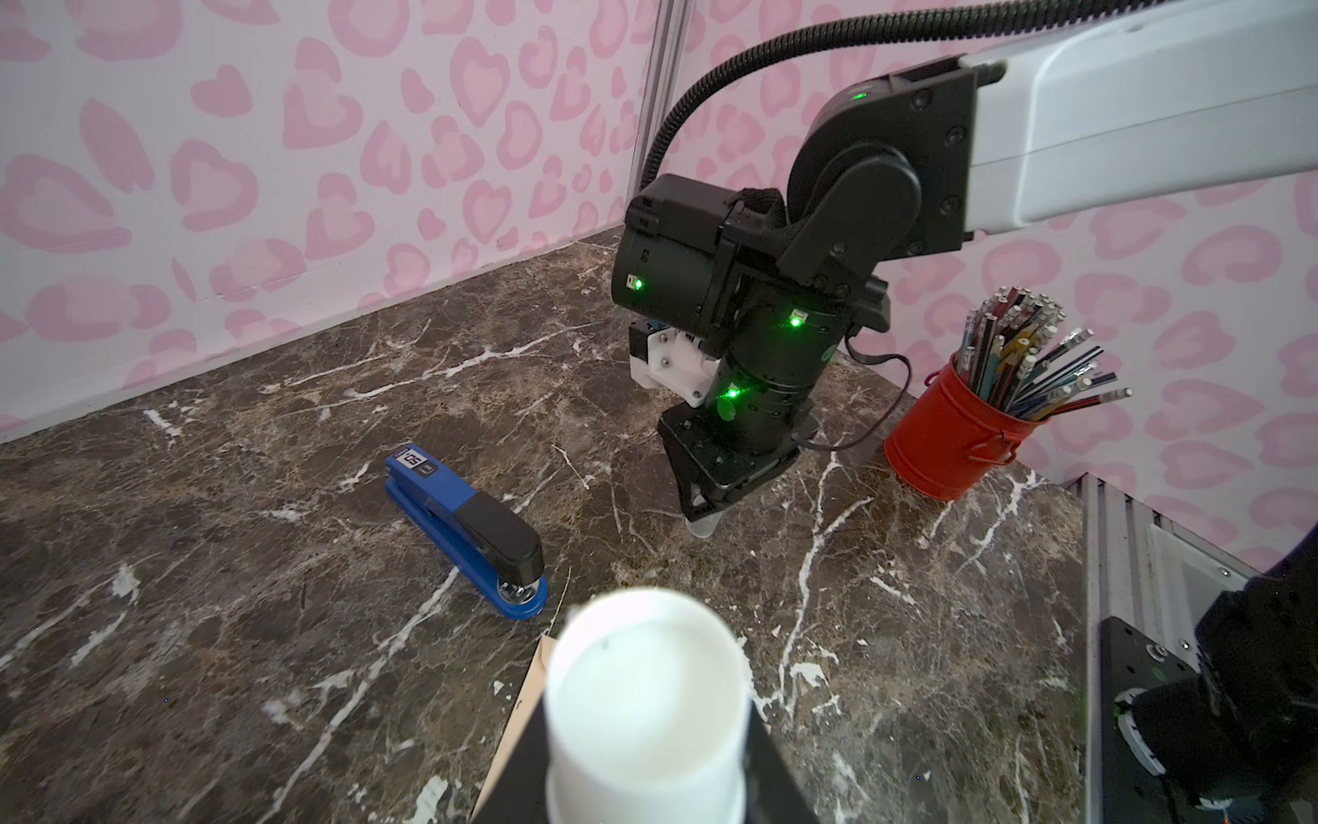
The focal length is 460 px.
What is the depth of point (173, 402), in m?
0.375
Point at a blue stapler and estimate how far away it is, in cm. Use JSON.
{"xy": [473, 527], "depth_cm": 29.6}
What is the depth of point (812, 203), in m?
0.195
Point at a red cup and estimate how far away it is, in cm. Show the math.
Pixel: (954, 436)
Edges: (921, 491), (983, 400)
Size in pixels = sqrt((983 - 921)**2 + (491 - 400)**2) = 110 px
True size ~ 11.0 cm
Depth = focal length * true size / size in pixels = 460 * 11.0 / 110 = 46.0 cm
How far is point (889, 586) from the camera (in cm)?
39.8
